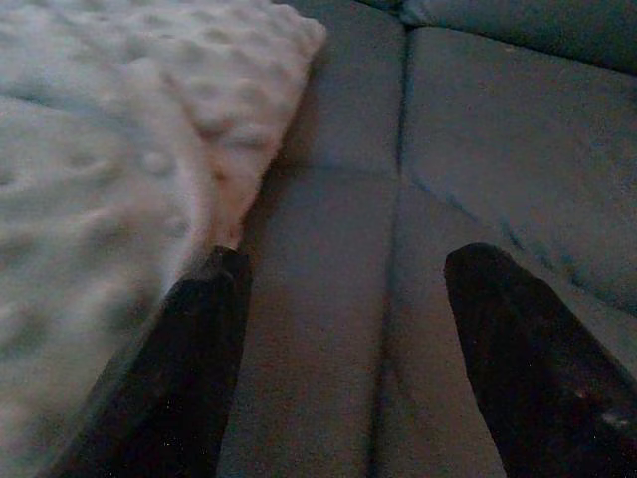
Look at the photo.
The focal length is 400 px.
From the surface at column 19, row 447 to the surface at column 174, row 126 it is 8.2 centimeters.
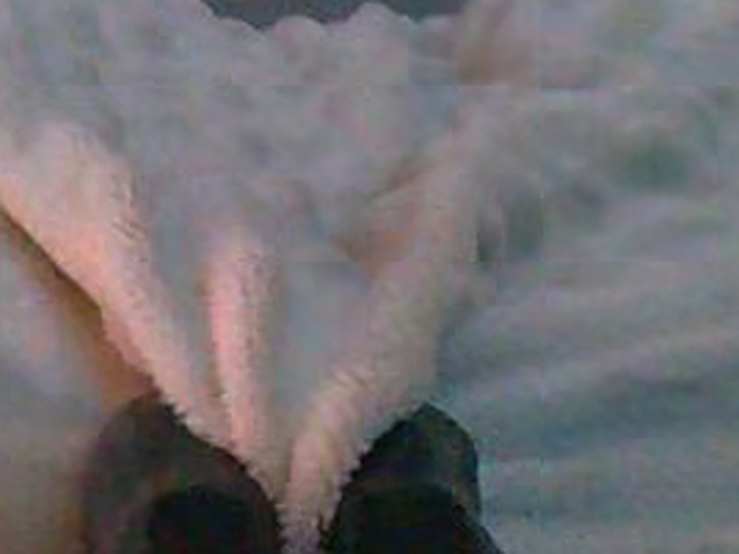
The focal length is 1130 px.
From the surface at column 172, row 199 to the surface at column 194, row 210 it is 0.3 centimeters.
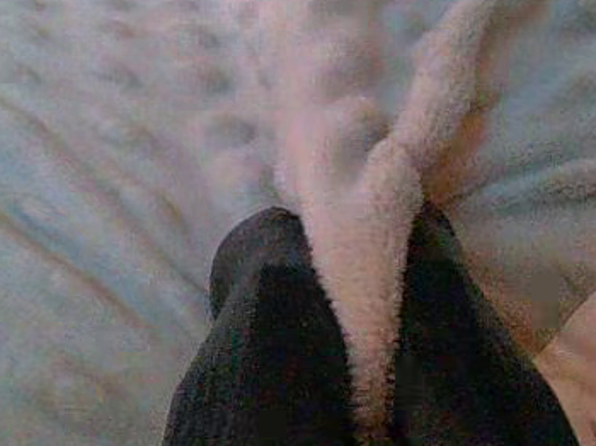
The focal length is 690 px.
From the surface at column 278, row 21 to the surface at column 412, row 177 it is 4.6 centimeters.
